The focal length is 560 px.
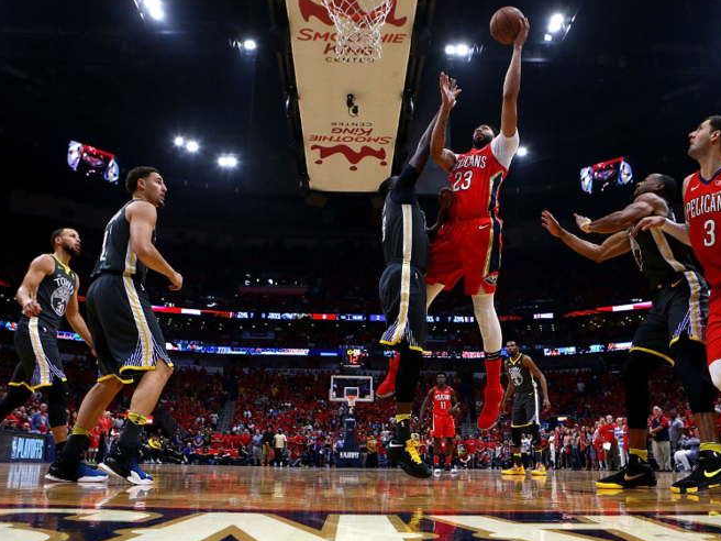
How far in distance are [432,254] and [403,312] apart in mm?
914

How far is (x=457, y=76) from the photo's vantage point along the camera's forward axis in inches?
781

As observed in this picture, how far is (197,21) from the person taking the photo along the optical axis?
1656 cm

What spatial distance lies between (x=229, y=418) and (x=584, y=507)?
2723cm

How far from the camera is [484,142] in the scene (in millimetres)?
4537

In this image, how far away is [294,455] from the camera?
18.7m

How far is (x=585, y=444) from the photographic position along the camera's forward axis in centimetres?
1627

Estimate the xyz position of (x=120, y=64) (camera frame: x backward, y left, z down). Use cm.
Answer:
(-1872, 799, -685)

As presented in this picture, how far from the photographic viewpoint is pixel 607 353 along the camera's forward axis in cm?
3014

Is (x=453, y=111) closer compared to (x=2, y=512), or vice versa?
(x=2, y=512)

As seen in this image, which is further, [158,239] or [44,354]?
[158,239]

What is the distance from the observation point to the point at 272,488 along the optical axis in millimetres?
3304

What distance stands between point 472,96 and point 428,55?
13629mm

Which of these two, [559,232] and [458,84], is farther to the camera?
[458,84]

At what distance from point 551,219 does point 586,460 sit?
1419 centimetres

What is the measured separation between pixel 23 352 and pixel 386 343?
10.2ft

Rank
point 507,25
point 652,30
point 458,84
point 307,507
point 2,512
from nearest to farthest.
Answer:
point 2,512
point 307,507
point 507,25
point 652,30
point 458,84

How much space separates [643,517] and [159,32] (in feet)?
59.8

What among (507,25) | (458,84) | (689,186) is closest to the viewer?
(689,186)

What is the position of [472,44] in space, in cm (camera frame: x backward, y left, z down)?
(-1717, -342, -691)

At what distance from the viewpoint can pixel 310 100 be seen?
8659 mm

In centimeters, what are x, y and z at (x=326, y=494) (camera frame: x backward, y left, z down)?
(-291, 17, 117)

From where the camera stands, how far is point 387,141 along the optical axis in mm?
9436
